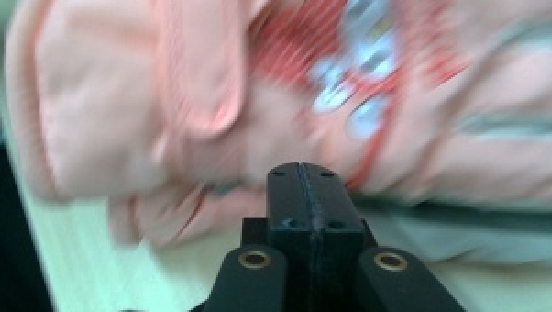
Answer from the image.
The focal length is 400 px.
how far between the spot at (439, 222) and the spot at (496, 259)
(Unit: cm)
2.2cm or so.
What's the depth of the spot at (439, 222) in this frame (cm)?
Depth: 13.9cm.
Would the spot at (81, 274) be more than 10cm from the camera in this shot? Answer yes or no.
Yes
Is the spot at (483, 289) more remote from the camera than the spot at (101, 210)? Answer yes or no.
No
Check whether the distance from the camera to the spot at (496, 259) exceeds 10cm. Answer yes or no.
Yes
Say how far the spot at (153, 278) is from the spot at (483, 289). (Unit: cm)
About 12.7cm, straight-line.
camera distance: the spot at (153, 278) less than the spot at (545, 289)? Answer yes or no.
No
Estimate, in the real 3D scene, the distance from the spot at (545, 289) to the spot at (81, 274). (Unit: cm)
It's about 18.4cm.
